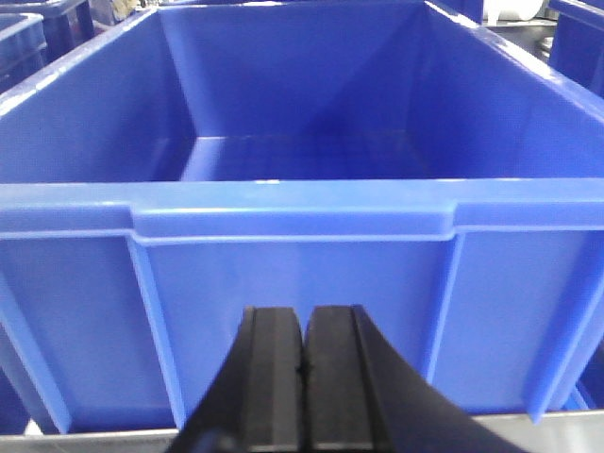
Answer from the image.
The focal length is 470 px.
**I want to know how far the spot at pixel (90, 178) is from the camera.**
367 millimeters

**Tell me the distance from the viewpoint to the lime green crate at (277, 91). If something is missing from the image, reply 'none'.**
none

